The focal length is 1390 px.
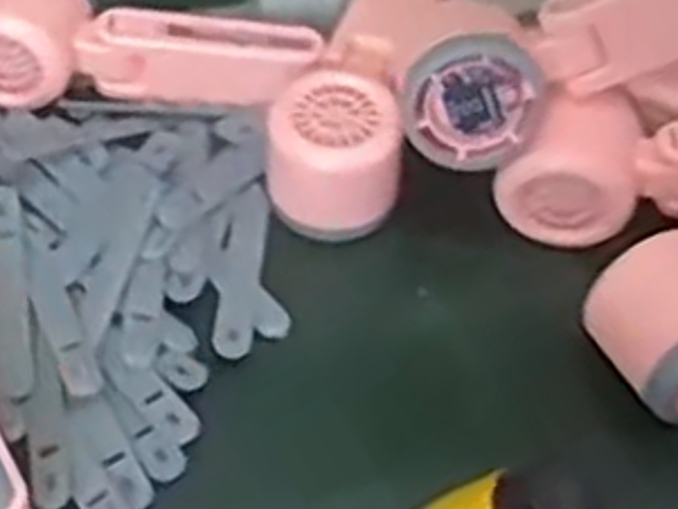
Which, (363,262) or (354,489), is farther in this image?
(363,262)

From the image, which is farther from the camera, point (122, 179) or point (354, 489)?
point (122, 179)

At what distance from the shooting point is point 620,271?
0.550 m

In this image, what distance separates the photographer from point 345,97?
0.582m

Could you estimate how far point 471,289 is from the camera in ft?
1.901

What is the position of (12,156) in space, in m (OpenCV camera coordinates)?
(-0.142, -0.043, 0.597)

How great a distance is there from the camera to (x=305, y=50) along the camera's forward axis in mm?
624

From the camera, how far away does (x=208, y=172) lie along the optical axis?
61.4 cm

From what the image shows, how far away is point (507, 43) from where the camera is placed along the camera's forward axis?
0.550 metres

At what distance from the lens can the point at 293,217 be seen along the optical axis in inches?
23.21

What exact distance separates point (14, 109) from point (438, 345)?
0.219 metres

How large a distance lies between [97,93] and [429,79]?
17.1 cm

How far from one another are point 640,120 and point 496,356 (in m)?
0.123

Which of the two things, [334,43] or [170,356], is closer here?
[170,356]

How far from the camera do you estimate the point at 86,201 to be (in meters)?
0.586

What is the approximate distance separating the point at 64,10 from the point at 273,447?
224 millimetres

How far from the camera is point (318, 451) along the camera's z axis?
21.04 inches

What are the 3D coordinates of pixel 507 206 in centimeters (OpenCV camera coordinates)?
(7.2, -2.1, 59.4)

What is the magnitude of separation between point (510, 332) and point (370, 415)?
68 mm

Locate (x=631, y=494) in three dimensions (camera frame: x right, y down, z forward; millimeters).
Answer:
(109, 89, 532)

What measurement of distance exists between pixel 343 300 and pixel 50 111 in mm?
163
